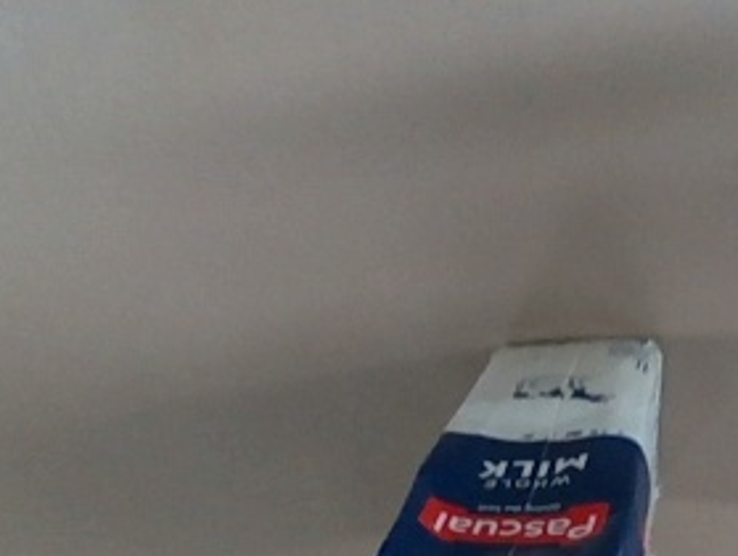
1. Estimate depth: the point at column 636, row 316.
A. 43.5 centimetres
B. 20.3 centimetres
A.
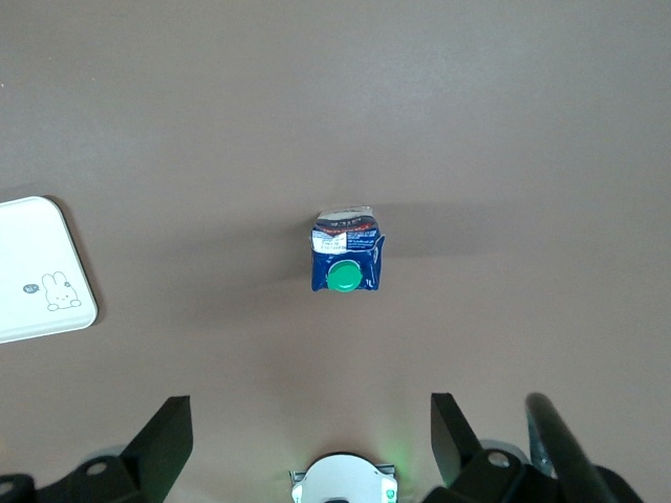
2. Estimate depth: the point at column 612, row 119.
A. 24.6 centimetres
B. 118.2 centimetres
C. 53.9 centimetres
C.
